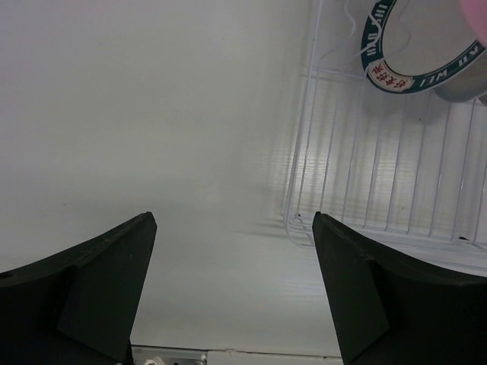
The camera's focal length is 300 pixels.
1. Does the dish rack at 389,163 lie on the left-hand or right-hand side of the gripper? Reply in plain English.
Pretty sure it's right.
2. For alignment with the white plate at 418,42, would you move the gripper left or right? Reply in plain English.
It's right for the white plate at 418,42.
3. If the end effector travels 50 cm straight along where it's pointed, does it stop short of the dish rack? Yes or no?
no
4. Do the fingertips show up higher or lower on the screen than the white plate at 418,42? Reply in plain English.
In the photo, the fingertips appear lower than the white plate at 418,42.
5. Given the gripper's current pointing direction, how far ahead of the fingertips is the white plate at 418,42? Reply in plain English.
25 cm in the pointing direction.
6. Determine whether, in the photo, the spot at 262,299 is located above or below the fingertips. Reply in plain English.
The spot at 262,299 appears below the fingertips in the photo.
